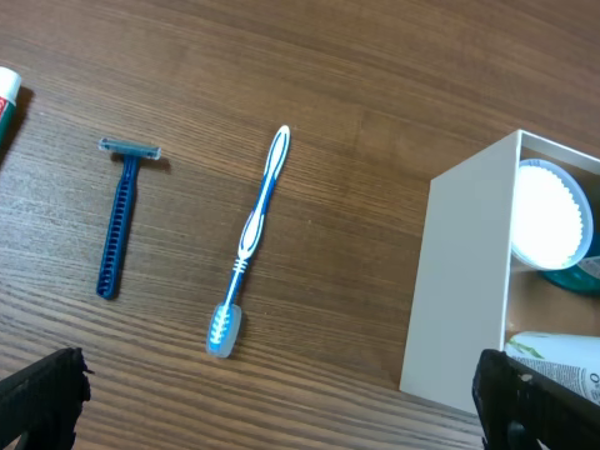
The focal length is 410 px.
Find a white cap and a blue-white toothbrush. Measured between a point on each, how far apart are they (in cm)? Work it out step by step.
White cap: pixel (4, 81), depth ≈ 28.1 cm
Blue-white toothbrush: pixel (224, 326), depth ≈ 27.5 cm
Offset across the image ≈ 22.9 cm
Depth offset = 28.1 - 27.5 = 0.6 cm
Total distance = √(offset across the image² + depth offset²) = √(22.9² + 0.6²) = 22.9 cm
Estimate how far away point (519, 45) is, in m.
0.431
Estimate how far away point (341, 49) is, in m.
0.376
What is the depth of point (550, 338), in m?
0.301
